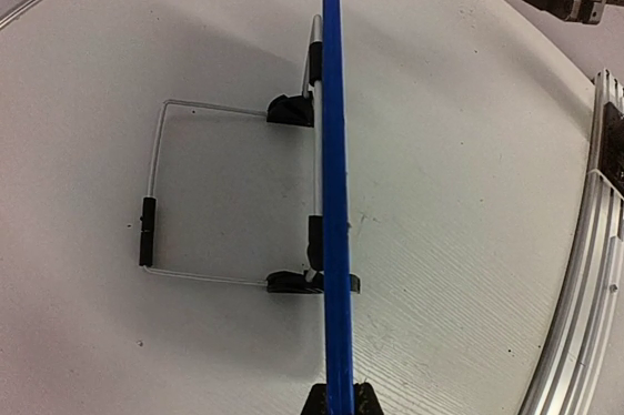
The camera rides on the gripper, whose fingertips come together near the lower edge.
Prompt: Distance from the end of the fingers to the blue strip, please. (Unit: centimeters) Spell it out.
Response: four centimetres

